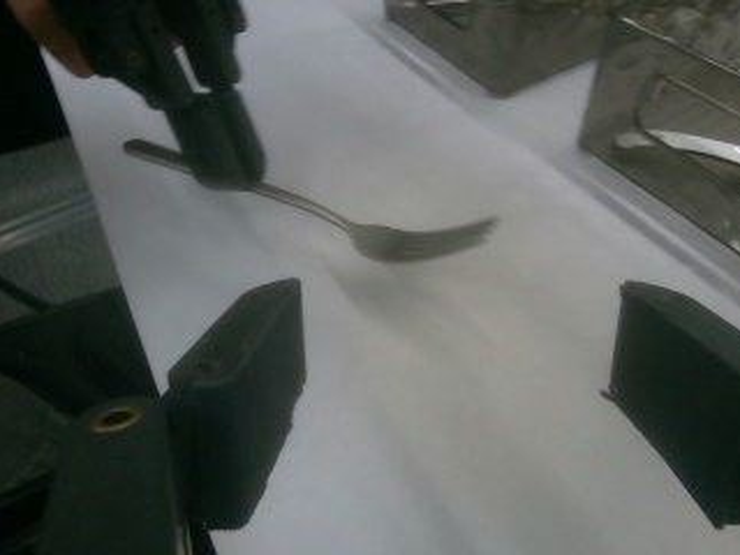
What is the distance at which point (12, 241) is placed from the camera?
119.7cm

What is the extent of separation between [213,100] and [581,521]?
0.214m

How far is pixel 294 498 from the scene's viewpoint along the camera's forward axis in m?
0.179

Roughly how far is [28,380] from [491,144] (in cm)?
27.8

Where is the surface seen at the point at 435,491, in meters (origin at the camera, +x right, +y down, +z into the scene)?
(0.023, 0.075, 0.175)

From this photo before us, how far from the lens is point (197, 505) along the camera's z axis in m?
0.070

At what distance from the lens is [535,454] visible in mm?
179

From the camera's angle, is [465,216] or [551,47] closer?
[465,216]

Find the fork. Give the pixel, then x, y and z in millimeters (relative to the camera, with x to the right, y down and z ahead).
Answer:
[387, 237], at (9, -20, 252)

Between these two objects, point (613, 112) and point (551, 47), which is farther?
point (551, 47)

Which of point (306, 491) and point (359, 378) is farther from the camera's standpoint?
point (359, 378)

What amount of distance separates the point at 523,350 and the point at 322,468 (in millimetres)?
93

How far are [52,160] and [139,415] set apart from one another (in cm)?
154.5

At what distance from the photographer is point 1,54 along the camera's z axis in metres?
1.137

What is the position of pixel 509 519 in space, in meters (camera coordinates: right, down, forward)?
(0.048, 0.082, 0.167)

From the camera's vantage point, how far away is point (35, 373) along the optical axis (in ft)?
0.891

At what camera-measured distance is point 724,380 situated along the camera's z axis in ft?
0.222

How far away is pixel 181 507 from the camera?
5.5 centimetres
